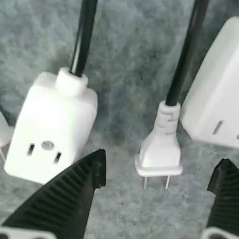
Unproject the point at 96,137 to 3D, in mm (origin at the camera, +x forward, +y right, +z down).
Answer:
(131, -13, 10)

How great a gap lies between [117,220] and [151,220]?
2.3 cm

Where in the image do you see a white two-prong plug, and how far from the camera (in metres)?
(160, 152), 0.120 metres

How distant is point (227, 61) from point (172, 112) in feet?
0.10

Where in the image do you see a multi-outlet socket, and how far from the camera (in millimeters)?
(236, 98), 100 millimeters

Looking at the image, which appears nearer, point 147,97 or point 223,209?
point 223,209

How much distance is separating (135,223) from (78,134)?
9.0 cm

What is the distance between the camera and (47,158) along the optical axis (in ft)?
0.38

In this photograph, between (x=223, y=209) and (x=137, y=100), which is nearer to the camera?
(x=223, y=209)

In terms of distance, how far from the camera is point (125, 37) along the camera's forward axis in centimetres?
10.6

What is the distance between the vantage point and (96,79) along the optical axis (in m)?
0.12

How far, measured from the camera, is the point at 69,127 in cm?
10.8

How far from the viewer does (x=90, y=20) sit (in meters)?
0.09

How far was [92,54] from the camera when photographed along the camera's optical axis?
0.359ft

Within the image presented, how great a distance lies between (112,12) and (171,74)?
0.126ft

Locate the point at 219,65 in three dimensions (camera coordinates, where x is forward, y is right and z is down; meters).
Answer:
(0.098, 0.041, -0.022)

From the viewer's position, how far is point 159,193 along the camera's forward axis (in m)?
0.15

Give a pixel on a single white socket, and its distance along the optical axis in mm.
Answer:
(51, 136), 110 mm

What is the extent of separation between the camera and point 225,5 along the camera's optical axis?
9.9 cm

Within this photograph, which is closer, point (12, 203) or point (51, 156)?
point (51, 156)
